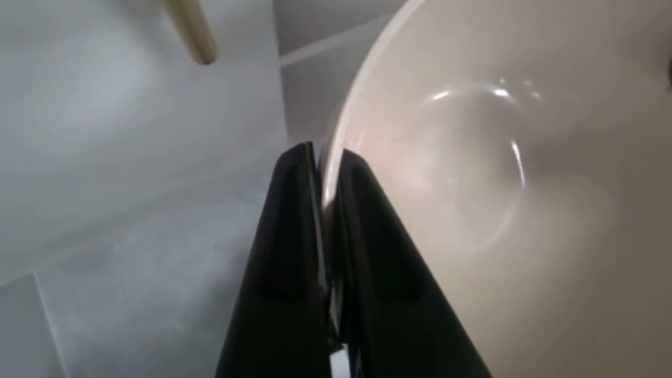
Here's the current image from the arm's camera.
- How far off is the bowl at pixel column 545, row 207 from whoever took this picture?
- ~0.172 meters
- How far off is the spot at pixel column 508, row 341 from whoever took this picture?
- ~0.158 meters
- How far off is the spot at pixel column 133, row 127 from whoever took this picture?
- ~0.274 meters
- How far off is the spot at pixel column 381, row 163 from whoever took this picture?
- ~0.155 meters
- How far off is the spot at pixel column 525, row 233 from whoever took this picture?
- ~0.172 meters
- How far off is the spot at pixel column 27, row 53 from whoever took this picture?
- ~0.162 meters
